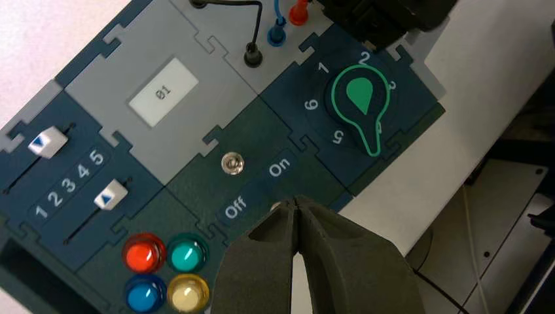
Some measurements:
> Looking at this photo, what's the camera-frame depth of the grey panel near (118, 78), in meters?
0.205m
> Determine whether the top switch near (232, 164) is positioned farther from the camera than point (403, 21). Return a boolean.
true
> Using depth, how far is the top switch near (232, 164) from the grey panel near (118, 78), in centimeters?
10.4cm
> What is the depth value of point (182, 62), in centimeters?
20.7cm
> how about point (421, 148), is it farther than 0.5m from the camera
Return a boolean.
false
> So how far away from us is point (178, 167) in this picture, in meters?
0.216m
